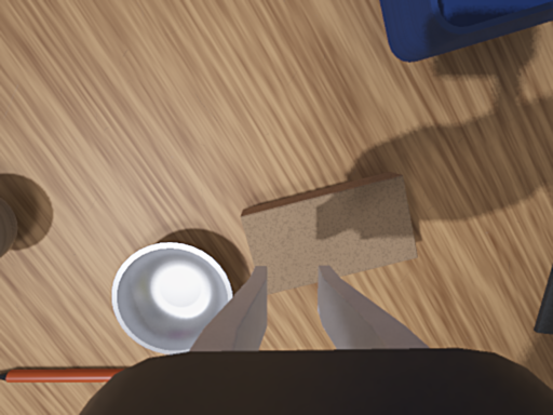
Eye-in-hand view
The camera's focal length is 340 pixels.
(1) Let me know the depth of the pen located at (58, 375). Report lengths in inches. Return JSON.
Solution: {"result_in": 10.6}
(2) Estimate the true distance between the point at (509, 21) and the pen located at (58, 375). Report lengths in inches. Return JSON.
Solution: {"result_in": 15.0}
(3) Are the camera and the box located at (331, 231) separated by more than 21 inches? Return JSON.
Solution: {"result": false}
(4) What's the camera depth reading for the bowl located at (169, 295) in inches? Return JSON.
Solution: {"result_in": 10.3}
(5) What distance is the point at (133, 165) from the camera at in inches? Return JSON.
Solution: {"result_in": 9.7}
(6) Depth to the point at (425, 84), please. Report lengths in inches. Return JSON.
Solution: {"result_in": 9.4}
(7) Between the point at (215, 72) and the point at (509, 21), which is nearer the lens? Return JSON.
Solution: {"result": "point at (509, 21)"}
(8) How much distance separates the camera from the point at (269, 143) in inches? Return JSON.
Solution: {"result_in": 9.6}
